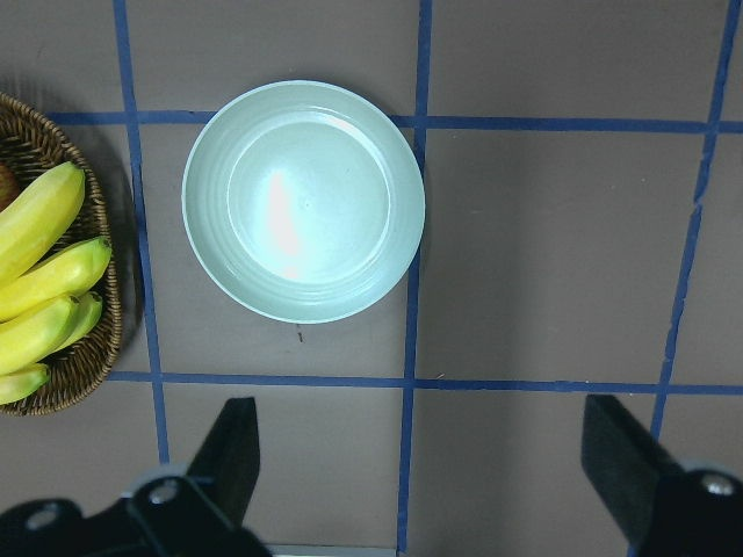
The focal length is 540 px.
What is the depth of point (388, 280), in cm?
46.1
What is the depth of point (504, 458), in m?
0.54
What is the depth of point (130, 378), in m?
0.52
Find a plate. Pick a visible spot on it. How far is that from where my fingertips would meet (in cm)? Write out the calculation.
Where the fingertips would meet: at (419, 408), depth ~ 15.9 cm
Plate: at (303, 200), depth ~ 46.2 cm
Forward = object depth - fingertip depth = 46.2 - 15.9 = 30.3 cm
Right of the fingertips ~ -7.7 cm
Down from the fingertips ~ -10.4 cm
Distance = sqrt(forward**2 + right**2 + down**2) = sqrt(30.3**2 + (-7.7)**2 + (-10.4)**2) = 32.9 cm
